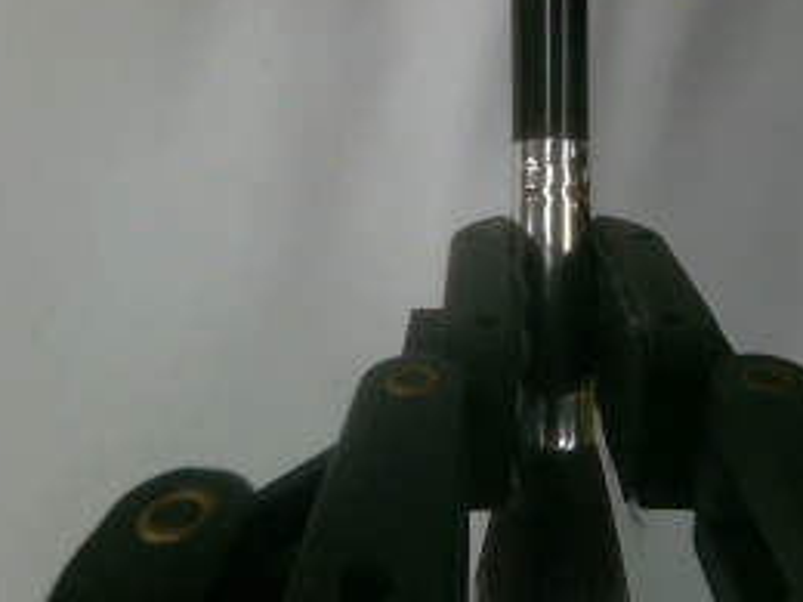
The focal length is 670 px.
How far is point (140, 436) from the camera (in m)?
0.16
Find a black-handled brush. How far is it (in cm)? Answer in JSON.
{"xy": [548, 560], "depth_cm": 8.0}
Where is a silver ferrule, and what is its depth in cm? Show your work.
Pixel: (554, 217)
Opposite edges: (550, 139), (560, 448)
Apparent size = sqrt((560 - 550)^2 + (448 - 139)^2) = 309 px
Real size ≈ 4.0 cm
Depth = focal length * real size / apparent size = 670 * 4.0 / 309 = 8.7 cm
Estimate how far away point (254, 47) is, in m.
0.18
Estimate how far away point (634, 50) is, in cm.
18.6
